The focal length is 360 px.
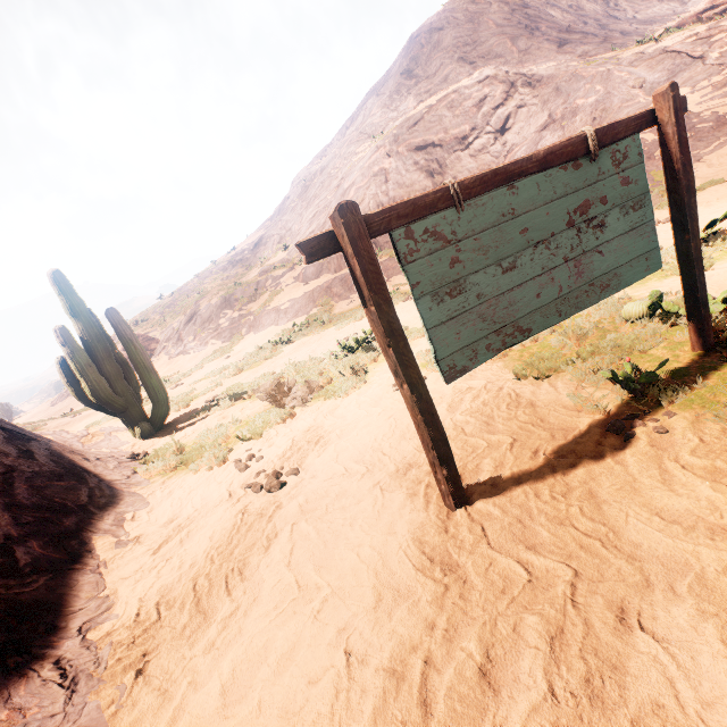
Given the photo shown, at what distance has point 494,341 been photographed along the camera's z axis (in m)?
2.74

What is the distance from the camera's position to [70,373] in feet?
26.2

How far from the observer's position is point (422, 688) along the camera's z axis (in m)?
1.65

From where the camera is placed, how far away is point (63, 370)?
794 centimetres

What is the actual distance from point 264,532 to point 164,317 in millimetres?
35906

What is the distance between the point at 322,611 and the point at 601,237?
3.41 m

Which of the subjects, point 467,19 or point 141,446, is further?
point 467,19

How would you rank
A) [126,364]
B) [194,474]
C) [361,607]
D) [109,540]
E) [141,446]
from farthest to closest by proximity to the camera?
[126,364] → [141,446] → [194,474] → [109,540] → [361,607]

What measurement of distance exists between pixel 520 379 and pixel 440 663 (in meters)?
3.18

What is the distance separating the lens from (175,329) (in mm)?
29594

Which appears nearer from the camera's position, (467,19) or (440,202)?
(440,202)

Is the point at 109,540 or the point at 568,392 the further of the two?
the point at 109,540

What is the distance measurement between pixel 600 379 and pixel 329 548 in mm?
2974

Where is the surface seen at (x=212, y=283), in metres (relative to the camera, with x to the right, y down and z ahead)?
(-15.09, -8.03, 36.44)

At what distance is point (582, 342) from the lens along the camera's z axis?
14.6 feet

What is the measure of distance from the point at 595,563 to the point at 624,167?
2.96 metres

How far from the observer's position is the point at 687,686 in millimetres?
1387

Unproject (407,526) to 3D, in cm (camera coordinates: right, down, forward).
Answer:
(32, 121, 269)

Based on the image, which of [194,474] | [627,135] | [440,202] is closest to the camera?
[440,202]

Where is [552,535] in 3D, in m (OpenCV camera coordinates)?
(1.16, 1.05, 2.22)

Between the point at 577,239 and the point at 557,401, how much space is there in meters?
1.56

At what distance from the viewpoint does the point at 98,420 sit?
48.6ft

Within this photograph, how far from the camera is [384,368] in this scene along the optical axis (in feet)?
22.3
